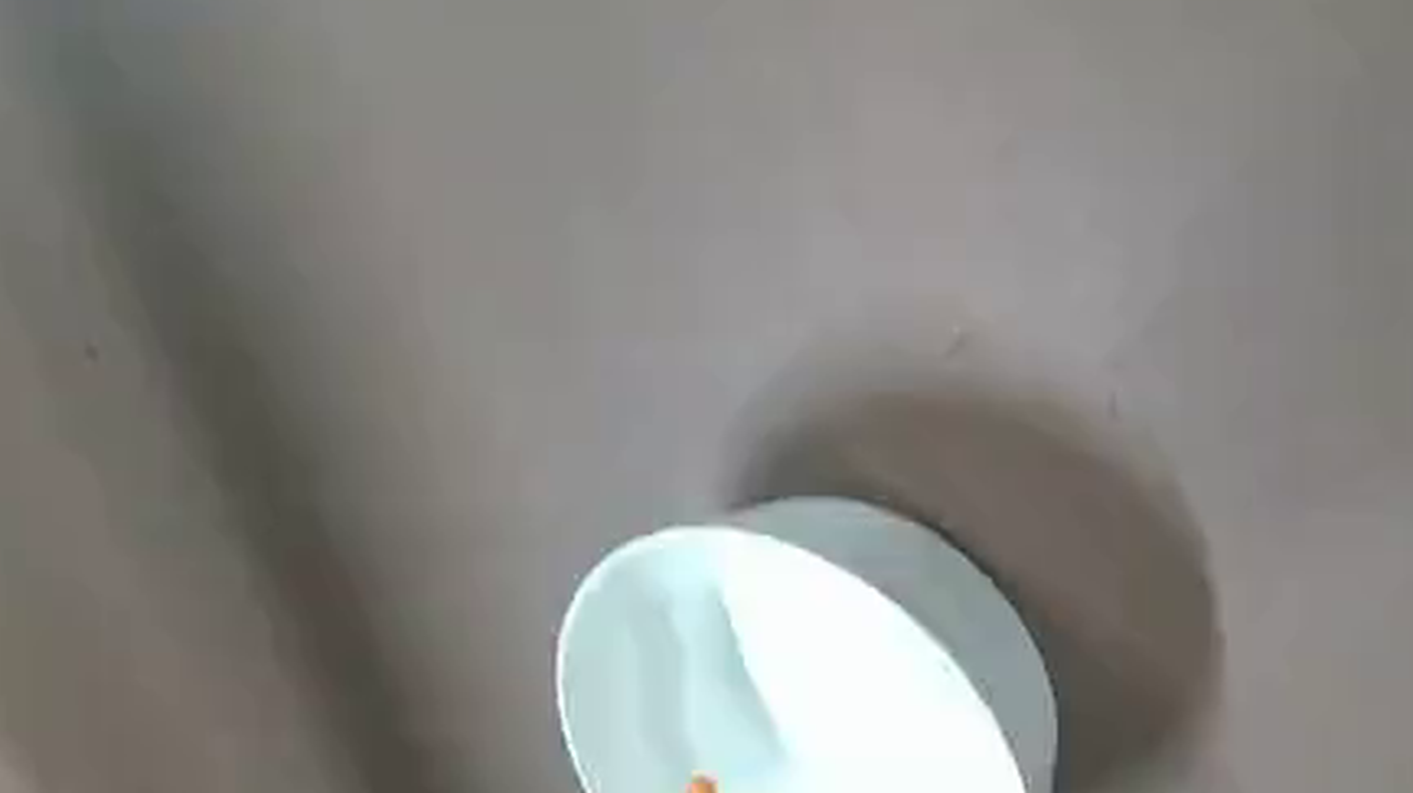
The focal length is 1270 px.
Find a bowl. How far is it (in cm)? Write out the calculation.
Position in the image: (807, 748)
Edges: (558, 706), (1051, 783)
Apparent size = sqrt((1051 - 558)^2 + (783 - 706)^2) = 499 px
Actual size ≈ 11.4 cm
Depth = focal length * actual size / apparent size = 1270 * 11.4 / 499 = 29.0 cm
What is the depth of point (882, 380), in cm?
26.7
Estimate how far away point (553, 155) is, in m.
0.288
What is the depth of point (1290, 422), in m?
0.227
